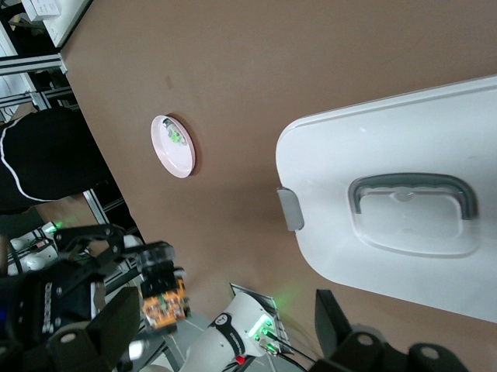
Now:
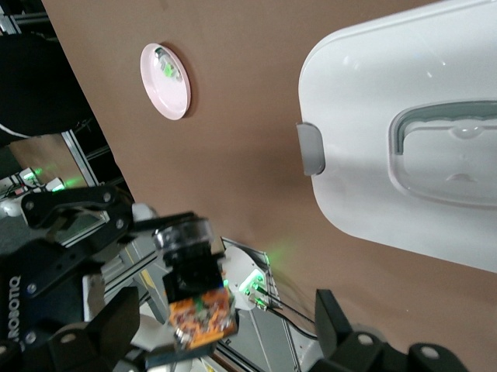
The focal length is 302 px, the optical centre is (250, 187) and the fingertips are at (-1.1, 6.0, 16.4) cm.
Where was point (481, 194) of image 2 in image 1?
[425, 245]
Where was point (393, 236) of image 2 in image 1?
[366, 282]
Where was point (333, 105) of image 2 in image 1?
[303, 175]
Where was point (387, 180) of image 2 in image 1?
[353, 235]
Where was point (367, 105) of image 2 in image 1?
[329, 175]
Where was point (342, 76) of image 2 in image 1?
[307, 153]
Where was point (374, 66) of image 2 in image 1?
[330, 146]
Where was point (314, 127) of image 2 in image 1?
[291, 191]
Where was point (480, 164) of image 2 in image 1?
[419, 221]
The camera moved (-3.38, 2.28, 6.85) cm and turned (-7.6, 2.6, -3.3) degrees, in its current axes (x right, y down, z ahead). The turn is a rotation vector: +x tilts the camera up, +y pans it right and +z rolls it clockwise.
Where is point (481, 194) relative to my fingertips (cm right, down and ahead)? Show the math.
Match in image 1: (425, 245)
Lens distortion: small
With the camera's turn undone = (425, 245) rotated by (7.6, -2.6, 3.3) degrees = (402, 212)
Shift in x = 402 − 481 = -79 px
Pixels from centre = 402 − 250 = 152 px
Depth = (focal length × move right − pixels from centre × move ahead) / shift = (302 × (-3.38) − 152 × 6.85) / (-79) = (-1020.76 − 1041.2) / (-79) = -2061.96 / (-79) = 26.1 cm
Right of the camera ≈ 20.2 cm
Down from the camera ≈ 0.7 cm
From the fingertips = (right, down, depth) − fingertips = (20.2, 0.7, 26.1) − (-1.1, 6.0, 16.4) = (21.3, -5.3, 9.7) cm
If I closed now, would that point be between the fingertips? no
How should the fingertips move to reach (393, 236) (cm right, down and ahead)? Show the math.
Match in image 1: (366, 282)
Lens distortion: small
With the camera's turn undone = (366, 282) rotated by (7.6, -2.6, 3.3) degrees = (343, 244)
Shift in x = 343 − 393 = -50 px
Pixels from centre = 343 − 250 = 93 px
Depth = (focal length × move right − pixels from centre × move ahead) / shift = (302 × (-3.38) − 93 × 6.85) / (-50) = (-1020.76 − 637.05) / (-50) = -1657.81 / (-50) = 33.2 cm
Right of the camera ≈ 15.9 cm
Down from the camera ≈ 5.5 cm
From the fingertips = (right, down, depth) − fingertips = (15.9, 5.5, 33.2) − (-1.1, 6.0, 16.4) = (17.0, -0.5, 16.8) cm
If I closed now, would that point be between the fingertips? no
